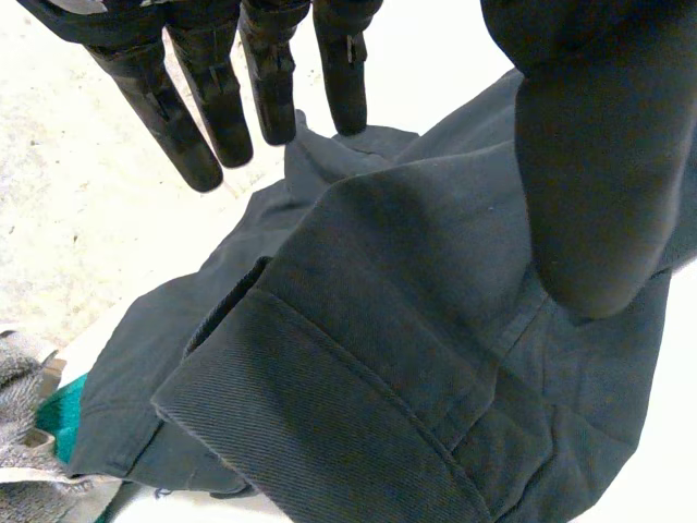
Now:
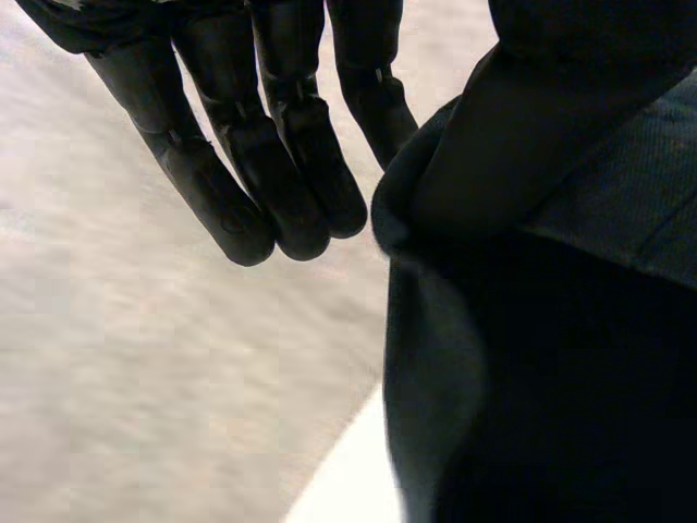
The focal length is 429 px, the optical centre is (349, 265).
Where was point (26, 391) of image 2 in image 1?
out of view
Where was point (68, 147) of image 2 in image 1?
out of view
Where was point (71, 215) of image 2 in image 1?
out of view
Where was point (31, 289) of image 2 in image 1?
out of view
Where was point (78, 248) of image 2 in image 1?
out of view
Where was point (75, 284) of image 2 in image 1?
out of view
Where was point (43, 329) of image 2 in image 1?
out of view
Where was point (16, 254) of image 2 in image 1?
out of view
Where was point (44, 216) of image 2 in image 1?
out of view
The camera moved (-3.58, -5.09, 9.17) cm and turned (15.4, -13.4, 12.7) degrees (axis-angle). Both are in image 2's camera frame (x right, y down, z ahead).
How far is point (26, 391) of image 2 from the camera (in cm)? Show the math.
Match in image 1: out of view, so can't triangulate
Depth ~ 47.7 cm
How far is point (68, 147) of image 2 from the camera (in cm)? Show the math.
Match in image 1: out of view, so can't triangulate
Depth ~ 50.8 cm
